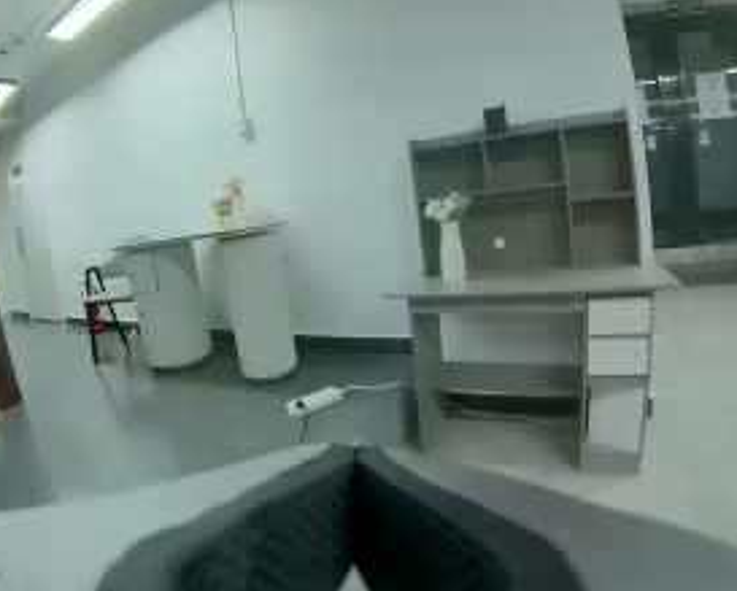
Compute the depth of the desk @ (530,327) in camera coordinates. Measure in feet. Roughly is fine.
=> 6 feet
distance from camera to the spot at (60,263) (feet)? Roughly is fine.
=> 11 feet
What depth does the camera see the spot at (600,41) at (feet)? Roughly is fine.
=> 4 feet
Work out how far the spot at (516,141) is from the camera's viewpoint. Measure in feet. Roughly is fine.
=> 5 feet
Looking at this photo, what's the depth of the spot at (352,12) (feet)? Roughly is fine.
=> 6 feet
